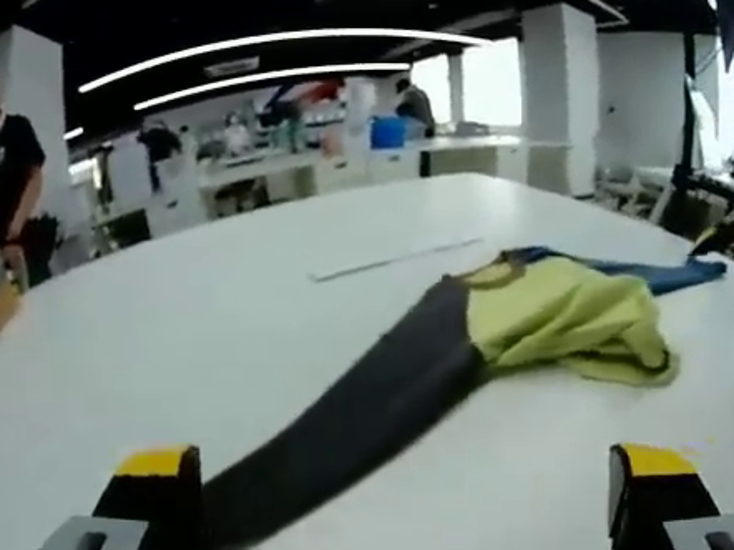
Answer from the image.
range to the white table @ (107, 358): 0.380 metres.
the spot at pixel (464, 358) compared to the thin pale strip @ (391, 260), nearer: The spot at pixel (464, 358).
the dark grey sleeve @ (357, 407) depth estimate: 0.268 metres.
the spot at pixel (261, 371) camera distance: 0.334 metres.
